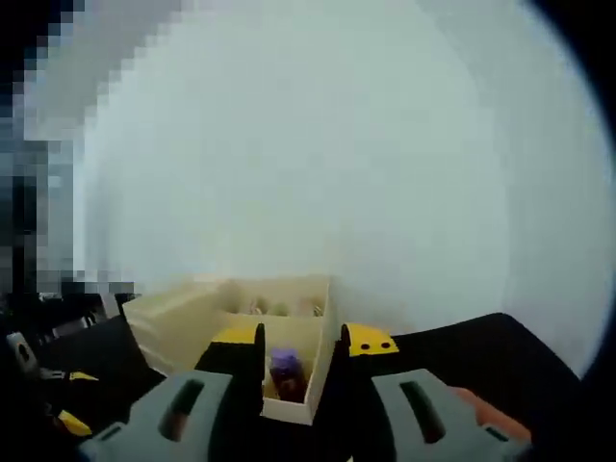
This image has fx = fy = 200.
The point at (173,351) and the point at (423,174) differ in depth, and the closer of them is the point at (173,351).
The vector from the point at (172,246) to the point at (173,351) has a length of 31.3 cm.
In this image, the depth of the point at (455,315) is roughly 30.2 cm.
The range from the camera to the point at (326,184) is 34.5 cm.
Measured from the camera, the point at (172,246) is 45.6 cm away.
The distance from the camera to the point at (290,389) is 18.7 cm.
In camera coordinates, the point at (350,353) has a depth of 7.4 cm.
